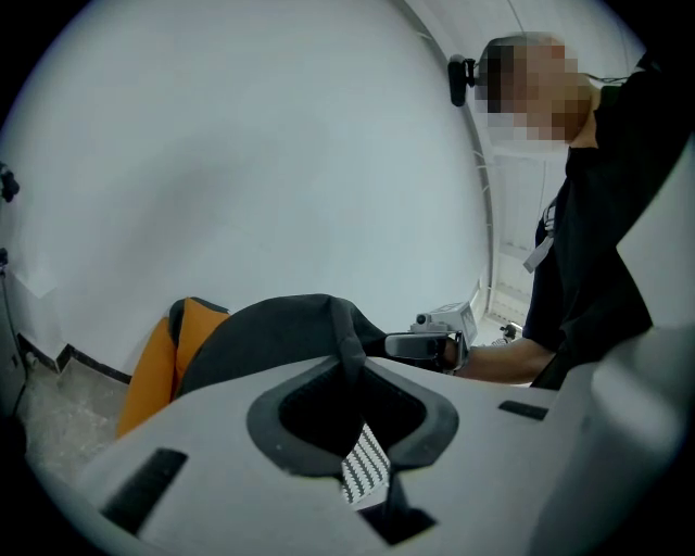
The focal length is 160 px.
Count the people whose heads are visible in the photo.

There is one person.

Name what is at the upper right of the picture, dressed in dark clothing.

A person with a blurred face

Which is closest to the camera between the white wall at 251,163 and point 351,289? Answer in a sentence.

The white wall at 251,163 is closest.

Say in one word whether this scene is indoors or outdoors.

Indoors

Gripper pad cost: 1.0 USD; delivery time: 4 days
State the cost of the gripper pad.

1.0 USD

